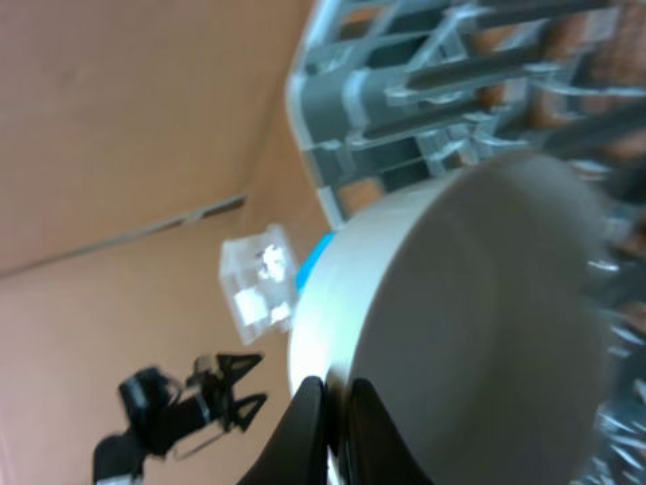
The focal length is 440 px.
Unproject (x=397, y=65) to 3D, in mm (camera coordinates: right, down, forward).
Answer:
(49, -116, 284)

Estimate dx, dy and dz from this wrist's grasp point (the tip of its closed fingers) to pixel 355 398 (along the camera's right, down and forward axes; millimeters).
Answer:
(3, -5, -14)

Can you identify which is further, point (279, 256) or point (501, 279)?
point (279, 256)

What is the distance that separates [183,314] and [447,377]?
1.072m

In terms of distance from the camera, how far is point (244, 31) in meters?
0.456

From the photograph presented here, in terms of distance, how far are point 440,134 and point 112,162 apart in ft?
1.663

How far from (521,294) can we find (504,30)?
172 mm

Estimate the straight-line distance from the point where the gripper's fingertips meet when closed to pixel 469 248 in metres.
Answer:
0.063

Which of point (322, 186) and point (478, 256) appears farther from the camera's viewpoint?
point (322, 186)

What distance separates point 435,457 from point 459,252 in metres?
0.065

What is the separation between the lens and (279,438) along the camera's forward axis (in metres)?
0.067

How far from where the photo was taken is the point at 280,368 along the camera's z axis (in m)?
1.065

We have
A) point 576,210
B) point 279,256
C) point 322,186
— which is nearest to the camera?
point 576,210

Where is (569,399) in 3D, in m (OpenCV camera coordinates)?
(0.077, 0.049, 0.133)

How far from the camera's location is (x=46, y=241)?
0.846m

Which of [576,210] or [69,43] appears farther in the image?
[69,43]

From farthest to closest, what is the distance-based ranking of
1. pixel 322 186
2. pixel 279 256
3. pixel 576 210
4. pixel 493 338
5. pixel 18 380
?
pixel 18 380
pixel 279 256
pixel 322 186
pixel 493 338
pixel 576 210

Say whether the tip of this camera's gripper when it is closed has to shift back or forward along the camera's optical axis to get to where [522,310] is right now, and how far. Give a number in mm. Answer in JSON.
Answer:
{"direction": "forward", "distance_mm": 42}

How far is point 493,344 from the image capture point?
0.462 feet

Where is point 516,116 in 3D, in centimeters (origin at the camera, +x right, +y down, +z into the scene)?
(10.4, -6.8, 23.1)

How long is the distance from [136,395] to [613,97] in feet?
2.391

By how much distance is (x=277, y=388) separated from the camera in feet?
3.501

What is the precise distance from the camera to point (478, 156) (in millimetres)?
272

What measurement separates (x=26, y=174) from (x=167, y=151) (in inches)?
7.15

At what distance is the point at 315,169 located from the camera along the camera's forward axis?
293 mm

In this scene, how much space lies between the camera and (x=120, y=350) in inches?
41.75

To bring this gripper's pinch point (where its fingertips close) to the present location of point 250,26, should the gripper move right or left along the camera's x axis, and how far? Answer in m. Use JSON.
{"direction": "left", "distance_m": 0.077}
